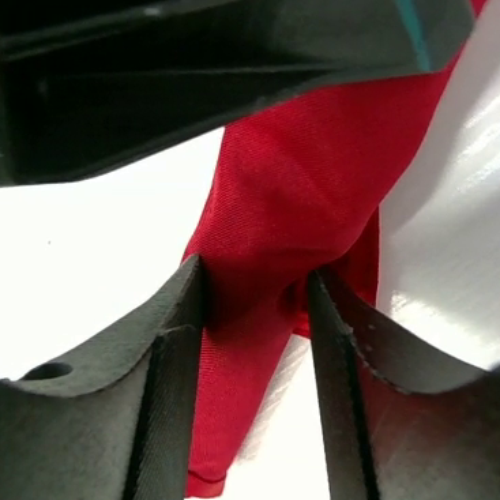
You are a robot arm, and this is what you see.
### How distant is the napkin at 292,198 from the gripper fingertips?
My estimate: 0.034 m.

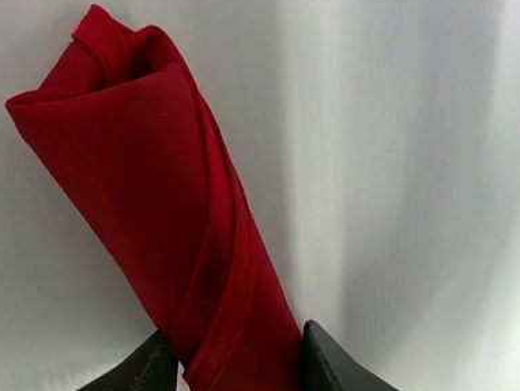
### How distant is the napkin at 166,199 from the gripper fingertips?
My estimate: 0.043 m.

